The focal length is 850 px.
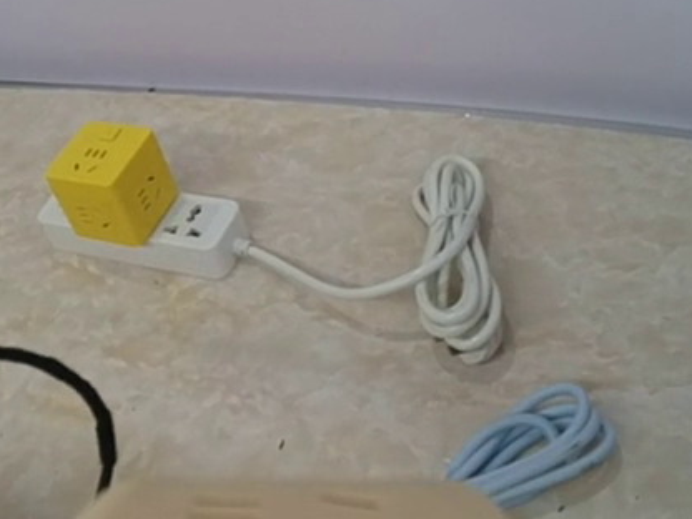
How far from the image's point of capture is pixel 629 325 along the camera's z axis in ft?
1.644

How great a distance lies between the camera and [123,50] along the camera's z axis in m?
0.776

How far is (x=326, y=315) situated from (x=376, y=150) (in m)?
0.163

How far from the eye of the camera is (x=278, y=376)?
0.514 meters

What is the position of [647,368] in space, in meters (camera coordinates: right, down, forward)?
(0.175, 0.062, 0.478)

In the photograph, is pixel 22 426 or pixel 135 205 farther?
pixel 135 205

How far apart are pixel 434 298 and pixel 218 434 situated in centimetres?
15.0

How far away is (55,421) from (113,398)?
0.134 ft

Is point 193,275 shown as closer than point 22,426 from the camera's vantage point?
No

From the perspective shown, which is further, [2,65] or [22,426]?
[2,65]

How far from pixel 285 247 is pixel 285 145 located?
4.48 inches

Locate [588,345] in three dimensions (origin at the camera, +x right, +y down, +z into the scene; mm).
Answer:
(144, 50, 495)

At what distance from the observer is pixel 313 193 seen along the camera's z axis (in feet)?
2.050

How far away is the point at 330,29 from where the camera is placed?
0.683m

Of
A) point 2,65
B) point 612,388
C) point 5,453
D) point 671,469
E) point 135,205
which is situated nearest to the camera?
point 671,469

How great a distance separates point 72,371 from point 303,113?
0.288 m

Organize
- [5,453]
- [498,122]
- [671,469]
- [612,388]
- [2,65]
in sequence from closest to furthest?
[671,469]
[612,388]
[5,453]
[498,122]
[2,65]

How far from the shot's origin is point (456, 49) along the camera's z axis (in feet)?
2.150

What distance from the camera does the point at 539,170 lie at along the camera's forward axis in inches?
23.85

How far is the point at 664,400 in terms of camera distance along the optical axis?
0.462 meters

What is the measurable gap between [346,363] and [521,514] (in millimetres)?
143

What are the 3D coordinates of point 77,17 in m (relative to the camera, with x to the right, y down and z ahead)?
(-0.250, -0.230, 0.761)

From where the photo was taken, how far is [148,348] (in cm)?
54.5
